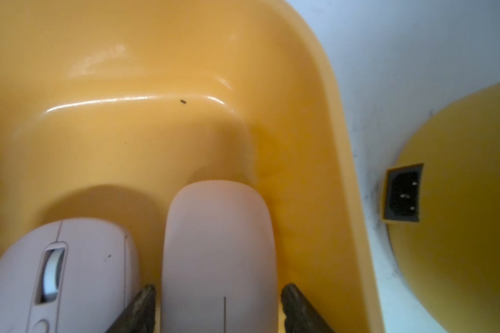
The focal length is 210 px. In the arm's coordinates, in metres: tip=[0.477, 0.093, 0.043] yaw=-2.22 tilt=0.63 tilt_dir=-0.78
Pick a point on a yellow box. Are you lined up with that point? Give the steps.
Yellow box: pixel (327, 153)
Spot straight below the gripper: (221, 295)
Gap right in the image ≈ 0.035 m
Gap up in the image ≈ 0.055 m
Image right, in the arm's axes = (cos(yaw), sin(yaw)) = (cos(-2.22), sin(-2.22)) = (-0.605, -0.797)
Image up, in the arm's axes = (-sin(yaw), cos(yaw)) = (0.797, -0.605)
Move = gap right × image right + gap up × image up = 0.035 × (-0.605, -0.797) + 0.055 × (0.797, -0.605) = (0.023, -0.061) m
New position = tip + move = (0.477, 0.093) + (0.023, -0.061) = (0.500, 0.032) m
Length of the move = √(0.023² + (-0.061)²) = 0.065 m
Lined up (within 0.02 m)? 0.065 ≥ 0.02, so no
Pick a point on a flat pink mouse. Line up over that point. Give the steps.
Flat pink mouse: pixel (217, 237)
Spot straight below the gripper: (221, 295)
Gap right in the image ≈ -0.002 m
Gap up in the image ≈ 0.025 m
Image right, in the arm's axes = (cos(yaw), sin(yaw)) = (cos(-2.22), sin(-2.22)) = (-0.605, -0.797)
Image up, in the arm's axes = (-sin(yaw), cos(yaw)) = (0.797, -0.605)
Move = gap right × image right + gap up × image up = -0.002 × (-0.605, -0.797) + 0.025 × (0.797, -0.605) = (0.021, -0.014) m
New position = tip + move = (0.477, 0.093) + (0.021, -0.014) = (0.498, 0.079) m
Length of the move = √(0.021² + (-0.014)²) = 0.025 m
Lined up already (within 0.02 m)? 0.025 ≥ 0.02, so no
